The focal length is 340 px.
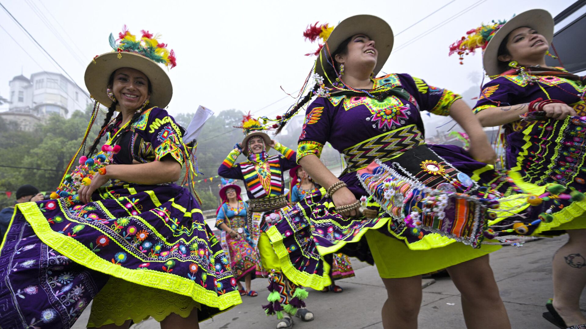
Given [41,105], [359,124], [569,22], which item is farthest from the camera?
[41,105]

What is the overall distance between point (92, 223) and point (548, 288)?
3.41 metres

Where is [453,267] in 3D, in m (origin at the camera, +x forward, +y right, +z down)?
(1.73, 0.82, 0.53)

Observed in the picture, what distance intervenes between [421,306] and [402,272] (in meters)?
1.54

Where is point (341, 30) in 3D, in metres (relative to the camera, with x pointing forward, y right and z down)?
(2.19, 0.32, -0.87)

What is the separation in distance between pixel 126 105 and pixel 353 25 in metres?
1.59

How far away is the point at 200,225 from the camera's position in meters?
2.01

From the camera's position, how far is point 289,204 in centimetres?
461

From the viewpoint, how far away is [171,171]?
1.91 m

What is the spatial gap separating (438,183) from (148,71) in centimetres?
197

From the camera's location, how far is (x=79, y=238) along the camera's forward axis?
1545mm

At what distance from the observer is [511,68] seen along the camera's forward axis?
8.55 ft

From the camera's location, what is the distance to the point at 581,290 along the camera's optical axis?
196cm

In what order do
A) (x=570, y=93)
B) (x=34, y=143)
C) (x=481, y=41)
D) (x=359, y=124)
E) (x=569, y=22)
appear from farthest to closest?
(x=34, y=143) → (x=569, y=22) → (x=481, y=41) → (x=570, y=93) → (x=359, y=124)

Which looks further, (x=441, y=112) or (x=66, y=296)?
(x=441, y=112)

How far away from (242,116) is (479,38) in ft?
11.3

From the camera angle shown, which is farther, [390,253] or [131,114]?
[131,114]

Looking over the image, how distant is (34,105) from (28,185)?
69.5m

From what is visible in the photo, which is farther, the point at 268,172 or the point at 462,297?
the point at 268,172

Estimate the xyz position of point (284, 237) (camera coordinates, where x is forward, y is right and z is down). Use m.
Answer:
(1.88, -0.05, 0.41)

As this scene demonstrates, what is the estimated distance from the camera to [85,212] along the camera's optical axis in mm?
1677

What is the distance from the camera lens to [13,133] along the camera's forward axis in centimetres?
3972

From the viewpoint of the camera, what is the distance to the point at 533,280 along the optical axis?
3162 millimetres
